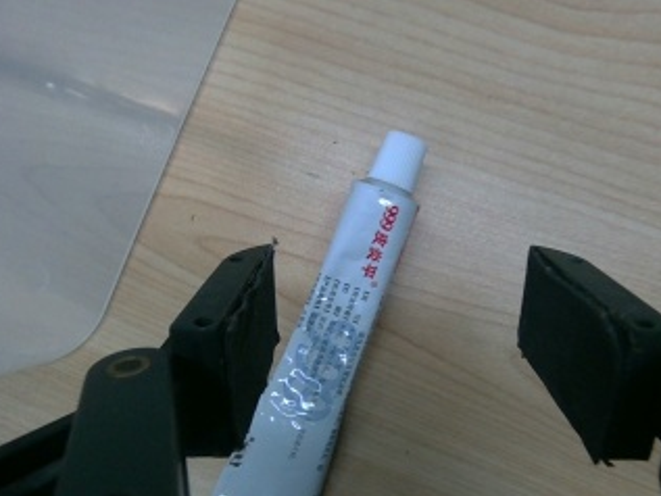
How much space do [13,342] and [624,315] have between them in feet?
0.60

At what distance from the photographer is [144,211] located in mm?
162

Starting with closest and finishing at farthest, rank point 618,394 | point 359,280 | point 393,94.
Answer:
point 618,394
point 359,280
point 393,94

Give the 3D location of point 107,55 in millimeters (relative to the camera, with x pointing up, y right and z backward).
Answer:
(69, -80, -167)

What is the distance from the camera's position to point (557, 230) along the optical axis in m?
0.14

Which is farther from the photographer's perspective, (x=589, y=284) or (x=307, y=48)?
(x=307, y=48)

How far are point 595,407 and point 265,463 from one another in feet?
0.32

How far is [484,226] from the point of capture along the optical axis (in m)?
0.15

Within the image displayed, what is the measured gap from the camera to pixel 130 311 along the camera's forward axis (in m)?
0.16

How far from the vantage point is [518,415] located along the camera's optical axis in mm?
142

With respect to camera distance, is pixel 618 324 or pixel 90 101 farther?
pixel 90 101

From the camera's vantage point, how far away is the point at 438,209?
0.15 metres

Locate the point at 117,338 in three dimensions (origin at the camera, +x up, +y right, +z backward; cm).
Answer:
(-3.1, -7.3, -16.0)

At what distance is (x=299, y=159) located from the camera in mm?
157

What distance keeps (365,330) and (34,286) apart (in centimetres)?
11.8

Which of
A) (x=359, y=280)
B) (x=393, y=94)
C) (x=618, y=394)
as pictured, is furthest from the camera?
(x=393, y=94)

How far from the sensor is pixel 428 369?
0.480 ft

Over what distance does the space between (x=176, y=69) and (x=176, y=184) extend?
41 mm

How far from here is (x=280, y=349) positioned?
15.3cm

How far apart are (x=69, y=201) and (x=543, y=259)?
155 mm

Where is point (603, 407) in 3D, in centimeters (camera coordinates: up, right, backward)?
(-2.6, 4.4, -6.9)

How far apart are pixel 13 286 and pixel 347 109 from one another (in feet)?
0.43

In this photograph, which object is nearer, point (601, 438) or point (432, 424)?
point (601, 438)
